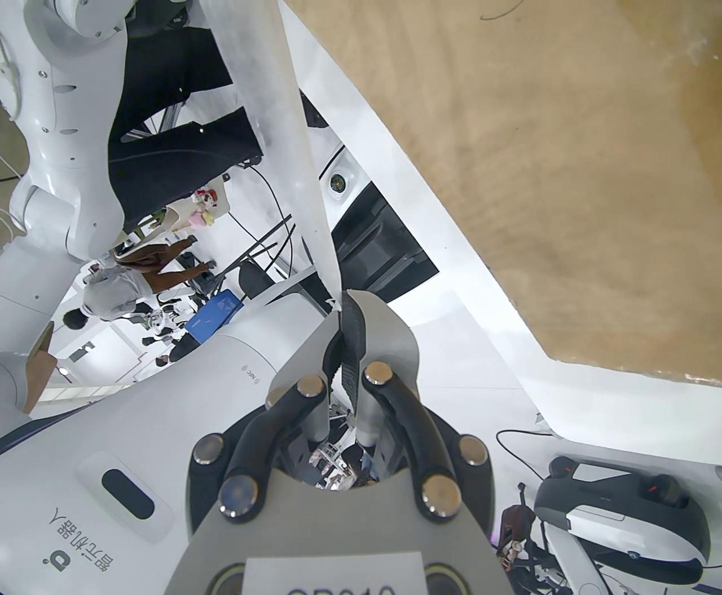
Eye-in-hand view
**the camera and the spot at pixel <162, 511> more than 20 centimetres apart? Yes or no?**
yes

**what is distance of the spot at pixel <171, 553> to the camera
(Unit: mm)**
roughly 277 millimetres

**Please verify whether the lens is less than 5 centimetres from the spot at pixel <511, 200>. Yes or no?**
no

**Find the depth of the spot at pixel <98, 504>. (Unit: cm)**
roughly 25.3 centimetres

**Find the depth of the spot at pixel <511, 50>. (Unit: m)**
roughly 0.076 metres

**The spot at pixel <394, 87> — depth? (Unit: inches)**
roughly 4.3 inches

